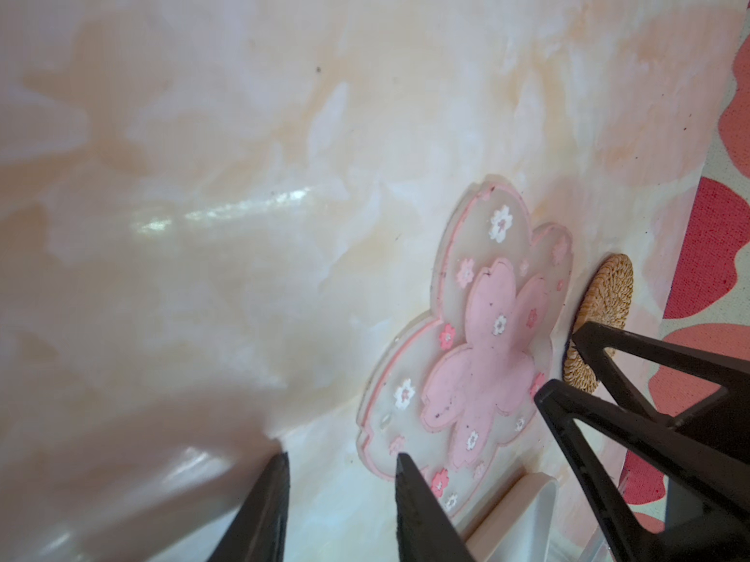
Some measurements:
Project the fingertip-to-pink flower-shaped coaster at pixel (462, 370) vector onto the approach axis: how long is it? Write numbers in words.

Five centimetres

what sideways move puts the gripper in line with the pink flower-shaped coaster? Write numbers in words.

Five centimetres to the right

